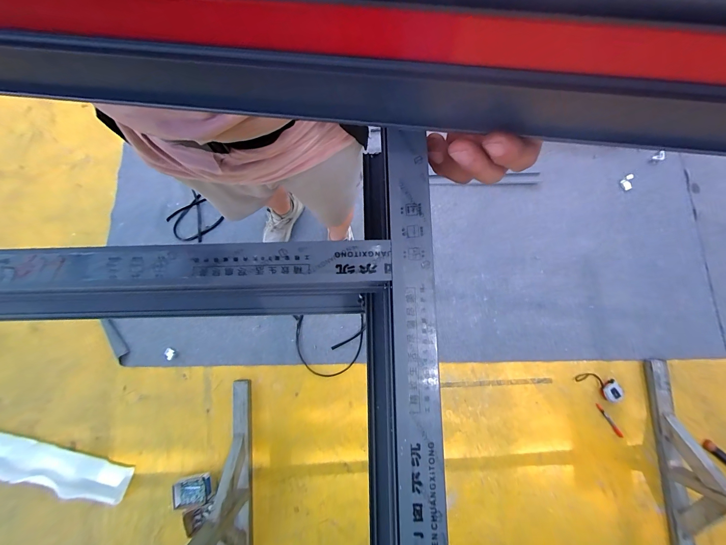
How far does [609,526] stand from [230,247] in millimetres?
1532

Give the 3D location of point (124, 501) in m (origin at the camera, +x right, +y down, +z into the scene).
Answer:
(-0.807, 0.776, 1.078)

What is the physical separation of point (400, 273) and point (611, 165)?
65.53 inches

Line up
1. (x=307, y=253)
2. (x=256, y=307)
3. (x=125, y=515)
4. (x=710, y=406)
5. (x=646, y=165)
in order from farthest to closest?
(x=646, y=165)
(x=710, y=406)
(x=125, y=515)
(x=256, y=307)
(x=307, y=253)

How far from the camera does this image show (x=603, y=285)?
1288 millimetres

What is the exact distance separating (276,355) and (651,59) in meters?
1.272

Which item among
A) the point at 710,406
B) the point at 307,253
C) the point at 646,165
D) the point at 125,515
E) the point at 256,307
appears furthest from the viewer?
the point at 646,165

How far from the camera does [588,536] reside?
1055 mm

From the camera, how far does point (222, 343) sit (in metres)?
1.247

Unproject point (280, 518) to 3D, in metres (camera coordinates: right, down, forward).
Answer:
(-0.282, 0.841, 1.090)

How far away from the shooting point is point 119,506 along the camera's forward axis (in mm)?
1071

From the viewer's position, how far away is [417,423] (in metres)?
0.182

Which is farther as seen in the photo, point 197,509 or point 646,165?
point 646,165

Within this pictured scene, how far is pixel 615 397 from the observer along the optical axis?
1168 mm

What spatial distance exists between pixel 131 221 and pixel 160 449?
89.6 cm

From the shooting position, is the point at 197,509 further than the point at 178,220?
No

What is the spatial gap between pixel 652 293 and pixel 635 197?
0.416 meters

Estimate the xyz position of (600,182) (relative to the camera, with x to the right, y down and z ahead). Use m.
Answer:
(1.031, -0.392, 1.382)

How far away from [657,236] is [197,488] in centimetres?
201.9

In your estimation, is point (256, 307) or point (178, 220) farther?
point (178, 220)

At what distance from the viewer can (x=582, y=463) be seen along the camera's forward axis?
1134 mm

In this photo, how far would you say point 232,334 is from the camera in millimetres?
1250

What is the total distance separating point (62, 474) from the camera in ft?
3.544
